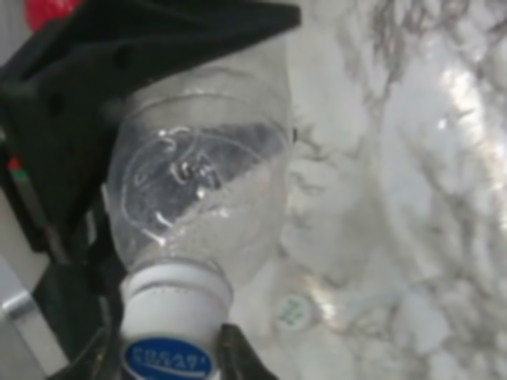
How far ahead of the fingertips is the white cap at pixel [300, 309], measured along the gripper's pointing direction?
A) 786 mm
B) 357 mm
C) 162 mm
C) 162 mm
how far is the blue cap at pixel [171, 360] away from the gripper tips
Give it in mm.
11 mm.
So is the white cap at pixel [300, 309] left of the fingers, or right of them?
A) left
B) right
B) right
